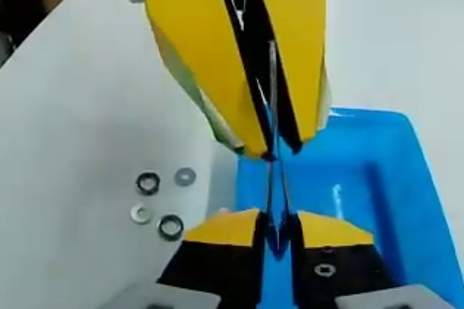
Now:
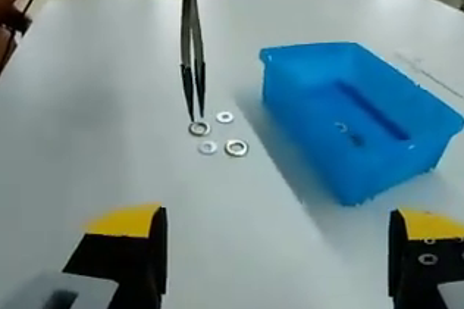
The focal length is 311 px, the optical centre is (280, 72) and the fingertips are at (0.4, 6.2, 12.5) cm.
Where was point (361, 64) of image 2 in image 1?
[401, 147]
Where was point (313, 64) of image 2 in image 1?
[353, 133]
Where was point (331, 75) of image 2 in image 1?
[365, 152]
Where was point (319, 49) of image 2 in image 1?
[365, 116]
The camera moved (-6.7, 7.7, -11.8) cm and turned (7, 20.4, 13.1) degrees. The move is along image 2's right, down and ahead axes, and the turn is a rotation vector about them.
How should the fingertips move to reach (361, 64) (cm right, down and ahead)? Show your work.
Match in image 1: (401, 147)
Lens distortion: noticeable, but triangulation still works here
With the camera's turn undone = (401, 147) rotated by (-7, -20.4, -13.1) degrees = (304, 165)
Parallax in y = 165 − 64 = 101 px
Pixels from centre = 165 − 72 = 93 px
Depth = (focal length × move down − pixels from centre × move ahead) / parallax = (311 × 7.7 − 93 × (-11.8)) / 101 = (2394.7 − (-1097.4)) / 101 = 3492.1 / 101 = 34.6 cm
Right of the camera ≈ 9.3 cm
Down from the camera ≈ -0.9 cm
Offset = (right, down, depth) − fingertips = (9.3, -0.9, 34.6) − (0.4, 6.2, 12.5) = (8.9, -7.1, 22.1) cm
Between the fingers? no
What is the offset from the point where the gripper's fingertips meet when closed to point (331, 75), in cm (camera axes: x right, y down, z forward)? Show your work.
Match in image 1: (365, 152)
Lens distortion: small
With the camera's turn undone = (365, 152) rotated by (-7, -20.4, -13.1) degrees = (274, 181)
Parallax in y = 181 − 75 = 106 px
Pixels from centre = 181 − 72 = 109 px
Depth = (focal length × move down − pixels from centre × move ahead) / parallax = (311 × 7.7 − 109 × (-11.8)) / 106 = (2394.7 − (-1286.2)) / 106 = 3680.9 / 106 = 34.7 cm
Right of the camera = (x − centre x) × depth / focal length = (331 − 280) × 34.7 / 311 = 5.7 cm
Down from the camera = (y − centre y) × depth / focal length = (75 − 72) × 34.7 / 311 = 0.3 cm
Offset = (right, down, depth) − fingertips = (5.7, 0.3, 34.7) − (0.4, 6.2, 12.5) = (5.3, -5.9, 22.2) cm
Between the fingers? no
